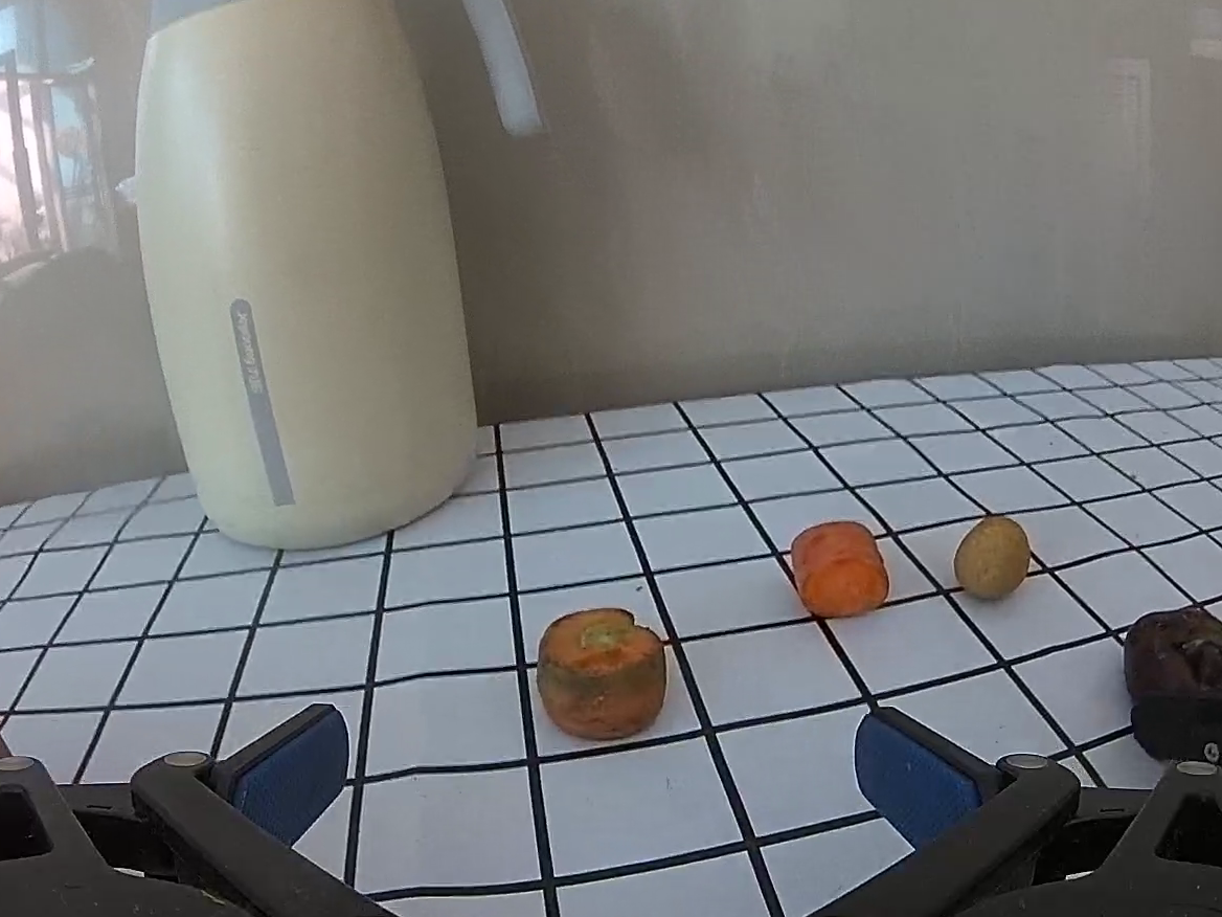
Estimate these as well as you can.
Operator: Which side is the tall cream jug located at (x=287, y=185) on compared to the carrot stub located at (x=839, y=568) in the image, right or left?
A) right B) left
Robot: B
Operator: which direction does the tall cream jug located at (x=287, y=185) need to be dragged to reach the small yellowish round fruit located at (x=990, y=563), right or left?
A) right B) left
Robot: A
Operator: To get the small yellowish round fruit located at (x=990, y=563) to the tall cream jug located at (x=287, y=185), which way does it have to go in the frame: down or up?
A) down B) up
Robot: B
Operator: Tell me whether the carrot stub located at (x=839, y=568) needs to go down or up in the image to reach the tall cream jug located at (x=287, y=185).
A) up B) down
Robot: A
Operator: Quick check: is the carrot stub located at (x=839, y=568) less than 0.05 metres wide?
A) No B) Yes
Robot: B
